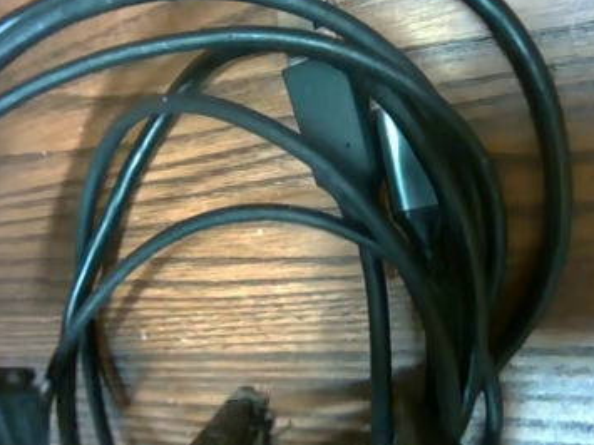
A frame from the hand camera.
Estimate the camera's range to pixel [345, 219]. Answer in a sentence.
Seen from the camera, pixel [345, 219] lies at a depth of 11.4 cm.
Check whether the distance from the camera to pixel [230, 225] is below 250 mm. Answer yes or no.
Yes
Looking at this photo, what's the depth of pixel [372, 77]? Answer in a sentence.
The z-distance from the camera to pixel [372, 77] is 9.8 cm.
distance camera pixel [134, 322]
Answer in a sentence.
Pixel [134, 322] sits 15.1 cm from the camera.
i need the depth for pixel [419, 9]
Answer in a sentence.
From the viewpoint of this photo, pixel [419, 9] is 10.4 cm away.
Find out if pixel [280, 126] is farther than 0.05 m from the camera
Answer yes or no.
Yes
